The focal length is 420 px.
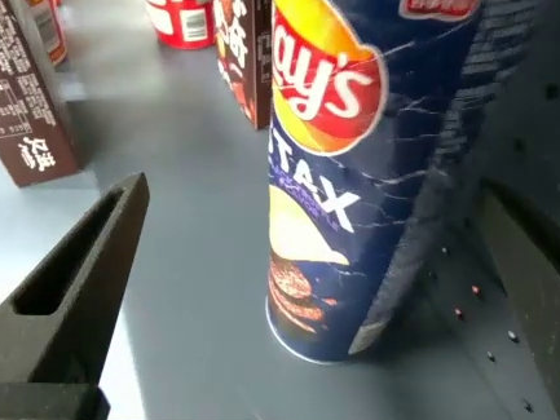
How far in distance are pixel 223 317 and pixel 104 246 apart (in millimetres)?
156

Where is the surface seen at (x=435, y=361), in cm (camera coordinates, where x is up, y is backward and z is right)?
(-8.0, -22.4, 8.2)

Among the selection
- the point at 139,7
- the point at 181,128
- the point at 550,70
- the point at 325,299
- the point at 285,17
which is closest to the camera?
the point at 285,17

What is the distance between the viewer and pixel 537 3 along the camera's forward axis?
8.4 cm

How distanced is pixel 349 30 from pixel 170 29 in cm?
33.5

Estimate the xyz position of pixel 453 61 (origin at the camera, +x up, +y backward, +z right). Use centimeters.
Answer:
(3.1, -8.7, 3.6)

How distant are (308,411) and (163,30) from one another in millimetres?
337

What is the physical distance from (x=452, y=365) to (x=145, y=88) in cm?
30.8

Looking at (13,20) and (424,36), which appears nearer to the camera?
(424,36)

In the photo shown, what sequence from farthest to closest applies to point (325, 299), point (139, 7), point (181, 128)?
1. point (139, 7)
2. point (181, 128)
3. point (325, 299)

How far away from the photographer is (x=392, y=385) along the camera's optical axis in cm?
21.8

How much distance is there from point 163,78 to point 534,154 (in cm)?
30.6

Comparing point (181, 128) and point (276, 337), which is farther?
point (181, 128)

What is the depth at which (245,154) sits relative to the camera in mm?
315

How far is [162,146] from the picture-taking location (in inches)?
12.48

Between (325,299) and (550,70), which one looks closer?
(550,70)

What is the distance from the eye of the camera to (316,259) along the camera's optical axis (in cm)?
15.6

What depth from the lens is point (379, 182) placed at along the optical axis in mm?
116

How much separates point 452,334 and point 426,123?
0.171 meters

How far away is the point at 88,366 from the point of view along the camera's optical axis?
8.5 cm

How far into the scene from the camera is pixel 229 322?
238 millimetres

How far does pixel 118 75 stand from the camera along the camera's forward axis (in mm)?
368

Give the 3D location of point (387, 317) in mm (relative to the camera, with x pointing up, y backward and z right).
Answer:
(-48, -190, 48)
